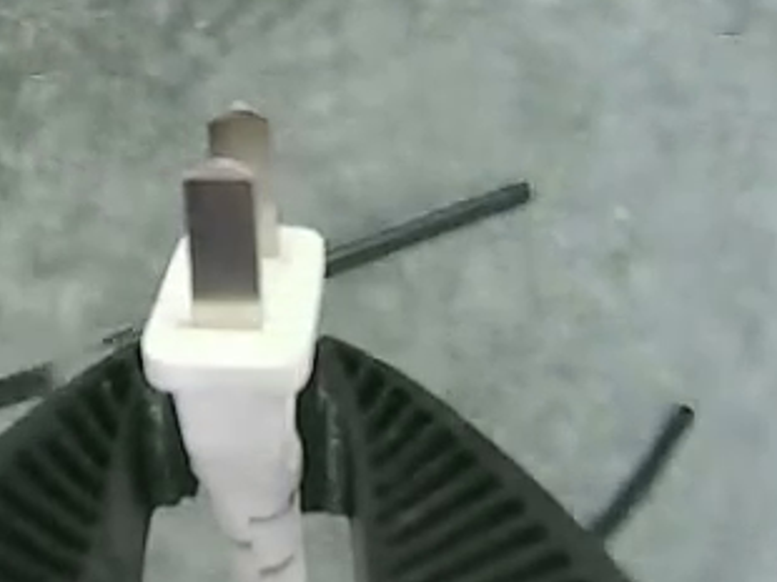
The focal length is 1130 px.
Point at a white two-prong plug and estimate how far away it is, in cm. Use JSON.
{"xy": [234, 322], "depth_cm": 11.5}
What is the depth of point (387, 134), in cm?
22.0
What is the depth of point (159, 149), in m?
0.20
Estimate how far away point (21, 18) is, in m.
0.20
